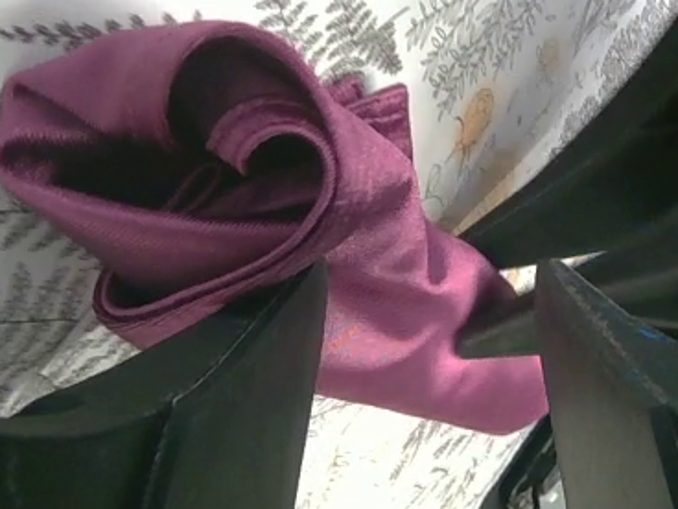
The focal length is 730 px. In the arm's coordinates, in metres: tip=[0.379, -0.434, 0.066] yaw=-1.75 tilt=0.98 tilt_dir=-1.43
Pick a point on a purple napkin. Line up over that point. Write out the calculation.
Purple napkin: at (187, 150)
Spot straight below the gripper: (393, 254)
Gap right in the image ≈ -0.033 m
Gap up in the image ≈ 0.037 m
Image right, in the arm's axes = (cos(yaw), sin(yaw)) = (cos(-1.75), sin(-1.75)) = (-0.178, -0.984)
Image up, in the arm's axes = (-sin(yaw), cos(yaw)) = (0.984, -0.178)
Move = gap right * image right + gap up * image up = -0.033 * (-0.178, -0.984) + 0.037 * (0.984, -0.178) = (0.042, 0.026) m
New position = tip + move = (0.379, -0.434) + (0.042, 0.026) = (0.421, -0.408) m
Length of the move = sqrt(0.042^2 + 0.026^2) = 0.049 m
Lined up before moving (within 0.02 m)? 0.049 >= 0.02, so no
